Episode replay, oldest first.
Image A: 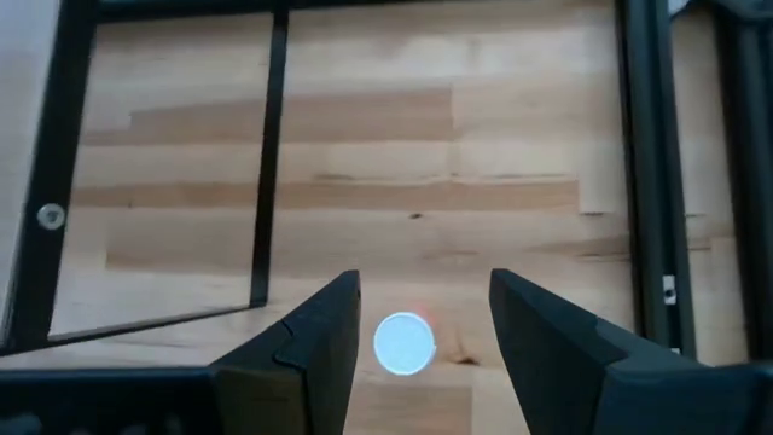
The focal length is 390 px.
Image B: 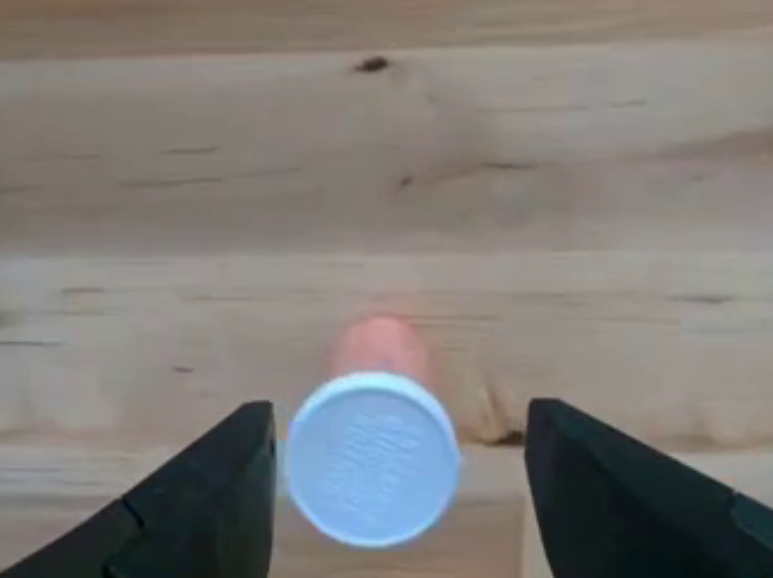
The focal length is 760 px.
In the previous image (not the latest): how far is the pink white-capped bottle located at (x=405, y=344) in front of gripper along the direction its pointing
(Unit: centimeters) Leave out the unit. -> 4.6
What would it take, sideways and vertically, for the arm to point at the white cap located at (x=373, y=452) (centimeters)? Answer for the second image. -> 0.6 to the left; 0.4 down
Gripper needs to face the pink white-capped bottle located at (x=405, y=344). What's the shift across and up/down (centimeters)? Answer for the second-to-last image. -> 0.6 to the left; 5.7 down
